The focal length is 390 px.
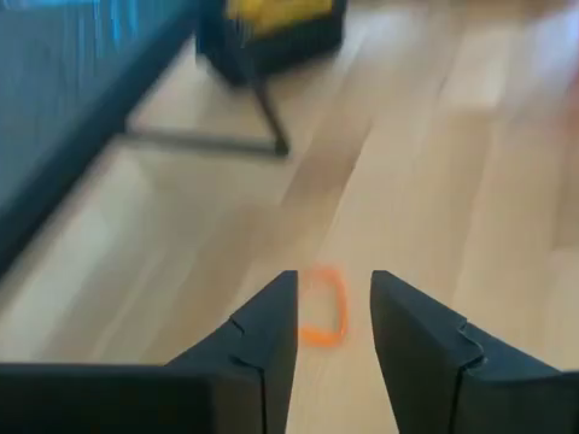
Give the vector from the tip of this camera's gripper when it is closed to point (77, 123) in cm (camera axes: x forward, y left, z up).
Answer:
(6.5, 10.6, 6.2)

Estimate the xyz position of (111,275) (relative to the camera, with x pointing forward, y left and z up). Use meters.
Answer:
(0.330, 0.150, -0.049)

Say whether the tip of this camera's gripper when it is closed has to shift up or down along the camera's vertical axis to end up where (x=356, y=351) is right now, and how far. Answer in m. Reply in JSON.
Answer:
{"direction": "down", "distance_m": 0.060}

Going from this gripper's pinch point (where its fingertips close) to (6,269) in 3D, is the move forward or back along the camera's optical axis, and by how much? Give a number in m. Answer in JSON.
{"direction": "forward", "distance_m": 0.052}

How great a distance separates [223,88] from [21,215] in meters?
0.32

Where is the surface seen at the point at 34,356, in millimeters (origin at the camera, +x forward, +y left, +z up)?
(307, 201, -110)

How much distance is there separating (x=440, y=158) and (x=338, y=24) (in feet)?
0.59

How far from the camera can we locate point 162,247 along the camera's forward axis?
32.9 centimetres

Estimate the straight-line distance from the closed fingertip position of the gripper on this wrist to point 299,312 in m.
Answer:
0.15

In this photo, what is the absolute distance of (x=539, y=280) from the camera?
0.727ft

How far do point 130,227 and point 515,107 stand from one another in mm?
337

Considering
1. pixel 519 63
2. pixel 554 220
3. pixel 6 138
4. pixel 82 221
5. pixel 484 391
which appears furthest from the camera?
pixel 82 221

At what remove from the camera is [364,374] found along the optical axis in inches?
8.79

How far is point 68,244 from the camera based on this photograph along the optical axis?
0.37m

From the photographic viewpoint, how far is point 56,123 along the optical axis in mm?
179

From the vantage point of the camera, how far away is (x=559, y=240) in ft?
0.76

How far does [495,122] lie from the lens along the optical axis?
11.61 inches

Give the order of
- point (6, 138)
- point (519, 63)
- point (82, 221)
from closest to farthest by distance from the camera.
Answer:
point (6, 138), point (519, 63), point (82, 221)

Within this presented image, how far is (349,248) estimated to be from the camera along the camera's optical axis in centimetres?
27.3

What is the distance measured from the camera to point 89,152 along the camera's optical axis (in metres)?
0.18

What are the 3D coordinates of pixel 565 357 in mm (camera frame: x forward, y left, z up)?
(196, -142, -73)

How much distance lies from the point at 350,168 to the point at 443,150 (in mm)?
72

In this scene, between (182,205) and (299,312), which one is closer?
(299,312)

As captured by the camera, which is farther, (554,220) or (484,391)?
(554,220)

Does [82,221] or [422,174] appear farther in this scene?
[82,221]

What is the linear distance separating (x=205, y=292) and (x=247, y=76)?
0.519 feet

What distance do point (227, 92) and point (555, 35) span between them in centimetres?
31.3
